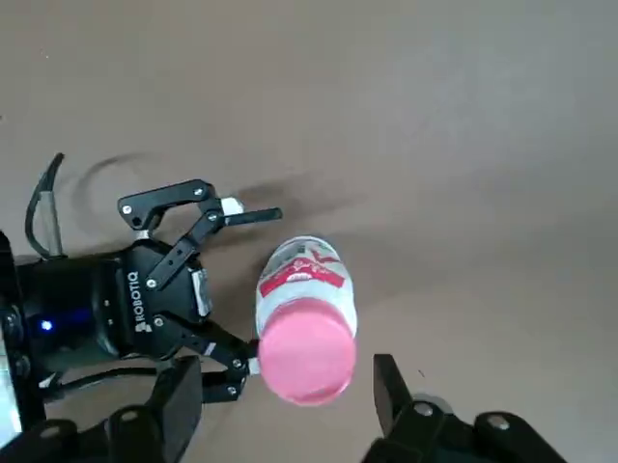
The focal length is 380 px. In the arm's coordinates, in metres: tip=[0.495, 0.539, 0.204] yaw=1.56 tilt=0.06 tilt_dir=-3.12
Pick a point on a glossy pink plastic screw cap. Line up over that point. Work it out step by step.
Glossy pink plastic screw cap: at (309, 352)
Where the gripper would land: (289, 363)
Gap right in the picture: about 0.008 m
Gap up in the picture: about 0.009 m
Picture right, in the arm's axes = (cos(yaw), sin(yaw)) = (cos(1.56), sin(1.56)) = (0.011, 1.000)
Picture up, in the arm's axes = (-sin(yaw), cos(yaw)) = (-1.000, 0.011)
Move = gap right * picture right + gap up * picture up = 0.008 * (0.011, 1.000) + 0.009 * (-1.000, 0.011) = (-0.009, 0.008) m
New position = tip + move = (0.495, 0.539) + (-0.009, 0.008) = (0.486, 0.547) m
Distance to move = sqrt((-0.009)^2 + 0.008^2) = 0.012 m
Lined up before moving (within 0.02 m)? 0.012 < 0.02, so yes
